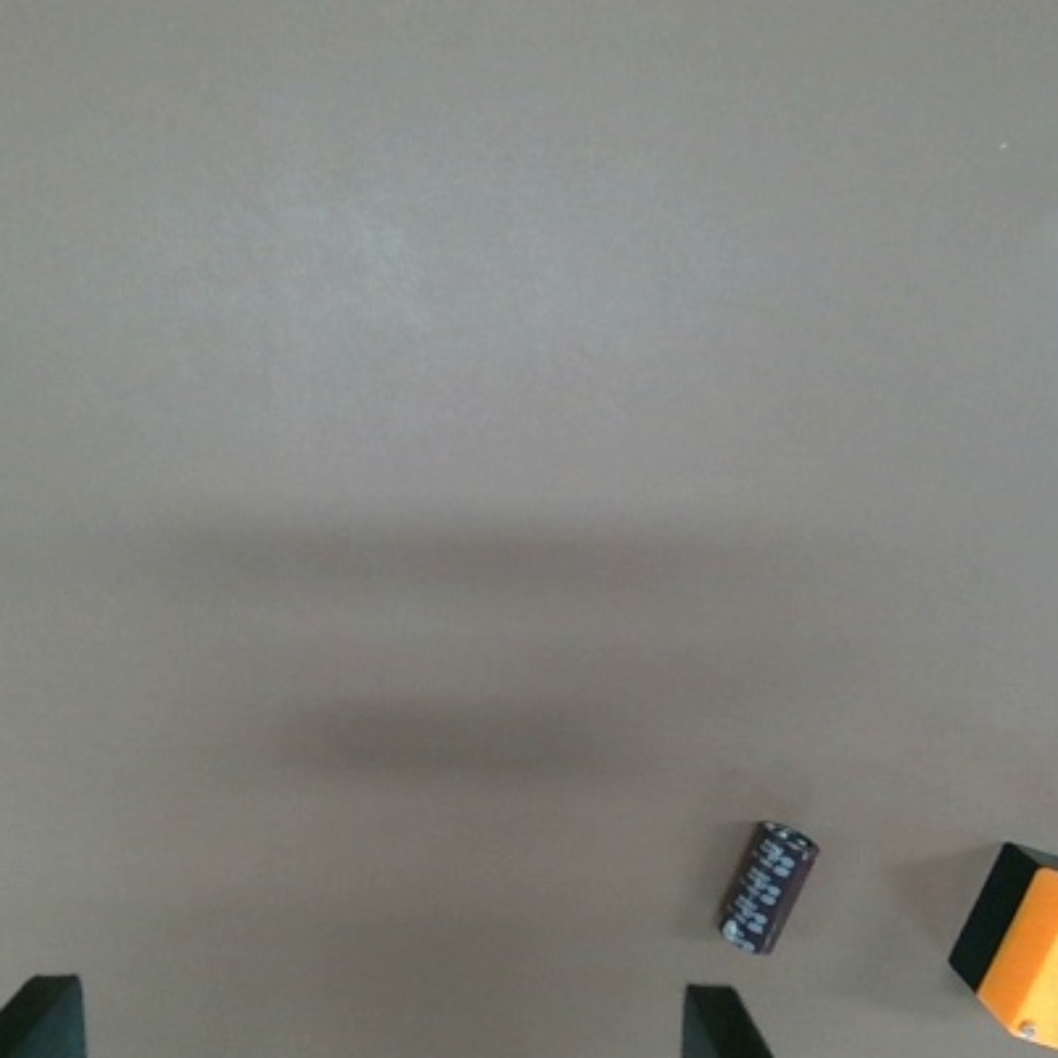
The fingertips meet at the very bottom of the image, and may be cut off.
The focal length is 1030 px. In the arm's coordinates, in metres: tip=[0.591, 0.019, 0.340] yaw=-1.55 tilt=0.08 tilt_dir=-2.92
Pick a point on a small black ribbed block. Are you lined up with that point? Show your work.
Small black ribbed block: at (766, 882)
Going straight down, the gripper lands at: (418, 622)
Gap right in the image ~ 0.170 m
Gap up in the image ~ -0.133 m
Image right, in the arm's axes = (cos(yaw), sin(yaw)) = (cos(-1.55), sin(-1.55)) = (0.021, -1.000)
Image up, in the arm's axes = (-sin(yaw), cos(yaw)) = (1.000, 0.021)
Move = gap right * image right + gap up * image up = 0.170 * (0.021, -1.000) + (-0.133) * (1.000, 0.021) = (-0.129, -0.173) m
New position = tip + move = (0.591, 0.019) + (-0.129, -0.173) = (0.462, -0.154) m
Length of the move = sqrt((-0.129)**2 + (-0.173)**2) = 0.216 m
Lined up (within 0.02 m)? 0.216 >= 0.02, so no
